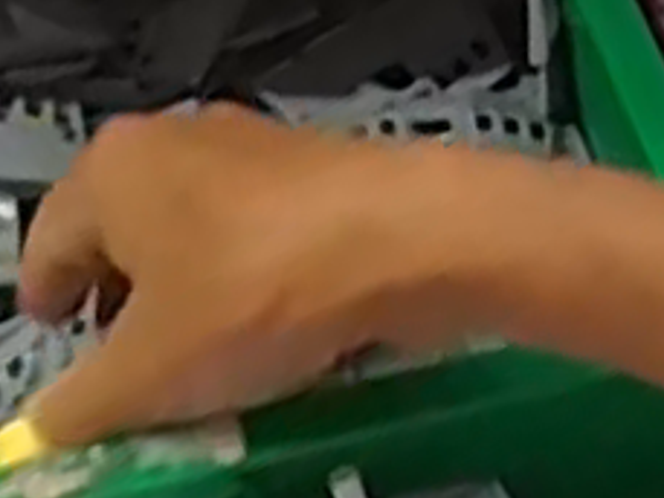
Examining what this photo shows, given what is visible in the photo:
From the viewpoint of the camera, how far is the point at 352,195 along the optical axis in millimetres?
328

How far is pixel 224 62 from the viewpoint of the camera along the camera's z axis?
553 mm

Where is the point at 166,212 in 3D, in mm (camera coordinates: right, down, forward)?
(-32, -7, 361)

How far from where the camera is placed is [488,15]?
0.570m

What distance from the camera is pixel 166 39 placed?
55.0cm

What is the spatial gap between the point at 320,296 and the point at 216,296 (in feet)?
0.085

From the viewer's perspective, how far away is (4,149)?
0.525 metres

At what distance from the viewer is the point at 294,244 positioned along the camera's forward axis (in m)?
0.332

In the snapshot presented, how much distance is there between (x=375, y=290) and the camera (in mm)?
328

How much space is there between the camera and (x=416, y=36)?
570 millimetres

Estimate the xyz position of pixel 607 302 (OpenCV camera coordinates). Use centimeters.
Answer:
(4.7, 0.9, 30.6)

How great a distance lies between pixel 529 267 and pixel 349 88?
252 mm

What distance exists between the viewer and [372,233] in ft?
1.065

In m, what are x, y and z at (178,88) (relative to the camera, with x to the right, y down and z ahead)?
(-0.045, -0.048, 0.547)
